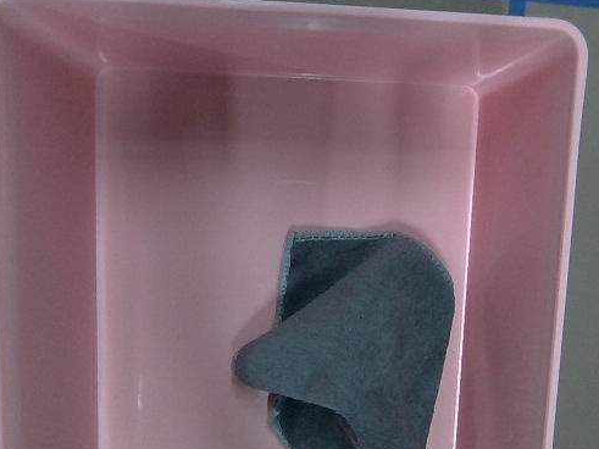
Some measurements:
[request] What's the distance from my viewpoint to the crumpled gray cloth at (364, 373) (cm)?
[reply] about 29.3 cm
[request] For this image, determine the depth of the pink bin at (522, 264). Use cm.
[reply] about 28.2 cm
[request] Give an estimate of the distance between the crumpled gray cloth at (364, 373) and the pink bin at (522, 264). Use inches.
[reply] about 3.9 in
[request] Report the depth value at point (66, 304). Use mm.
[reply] about 299 mm
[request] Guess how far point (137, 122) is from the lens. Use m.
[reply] about 0.330 m
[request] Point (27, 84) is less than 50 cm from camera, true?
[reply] yes
